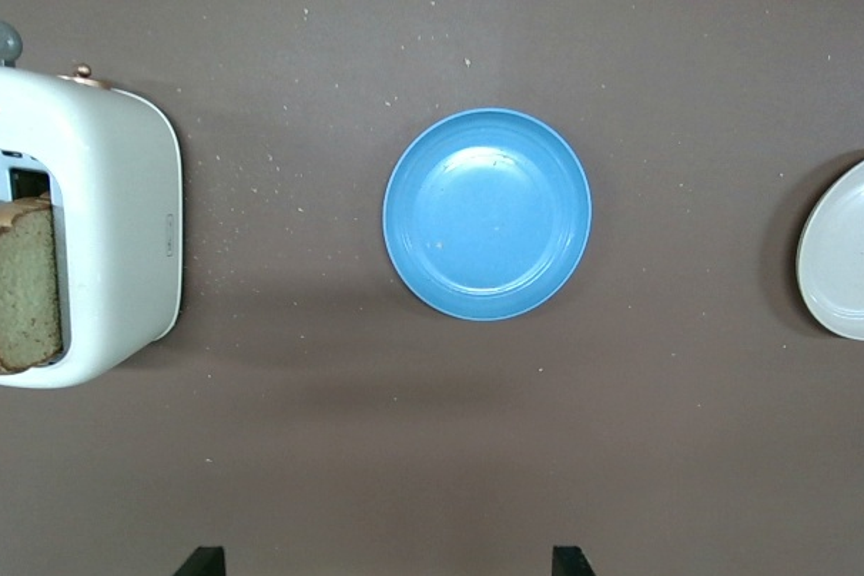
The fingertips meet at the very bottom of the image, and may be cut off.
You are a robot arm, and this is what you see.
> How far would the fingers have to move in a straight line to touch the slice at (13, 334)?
32.3 cm.
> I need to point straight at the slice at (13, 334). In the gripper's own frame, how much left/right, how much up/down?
25.4 cm left, then 5.5 cm up.
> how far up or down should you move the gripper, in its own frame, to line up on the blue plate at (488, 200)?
17.3 cm up.
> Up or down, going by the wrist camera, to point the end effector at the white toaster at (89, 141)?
Up.
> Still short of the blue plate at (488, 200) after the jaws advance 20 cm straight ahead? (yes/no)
Yes.
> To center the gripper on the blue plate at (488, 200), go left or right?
Right.
